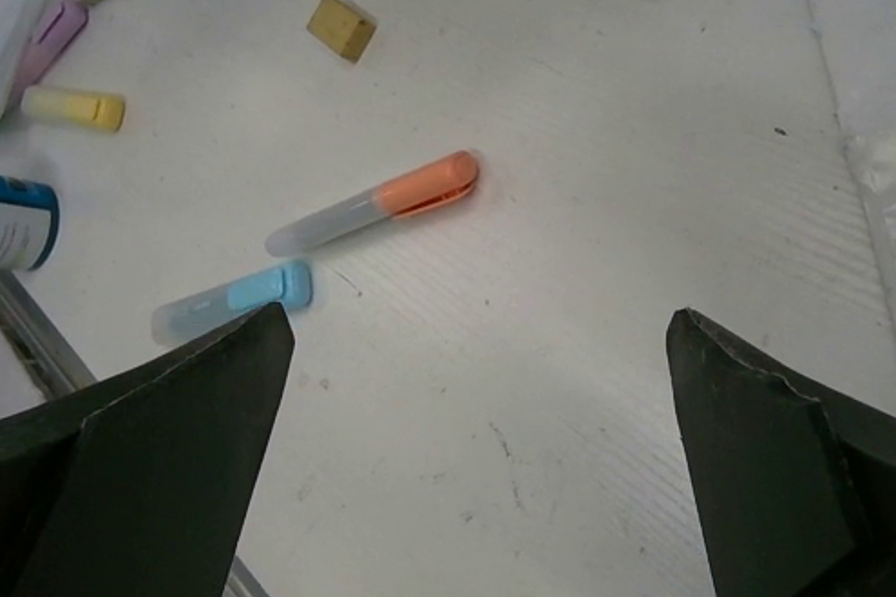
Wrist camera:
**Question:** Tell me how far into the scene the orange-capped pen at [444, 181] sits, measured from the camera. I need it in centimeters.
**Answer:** Around 30.1cm.

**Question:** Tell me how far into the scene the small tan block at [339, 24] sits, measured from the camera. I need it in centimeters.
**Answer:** Around 35.5cm.

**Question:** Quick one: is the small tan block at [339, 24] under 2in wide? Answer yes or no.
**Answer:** yes

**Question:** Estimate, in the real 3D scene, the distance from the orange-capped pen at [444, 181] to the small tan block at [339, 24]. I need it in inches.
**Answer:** Estimated: 4.5in.

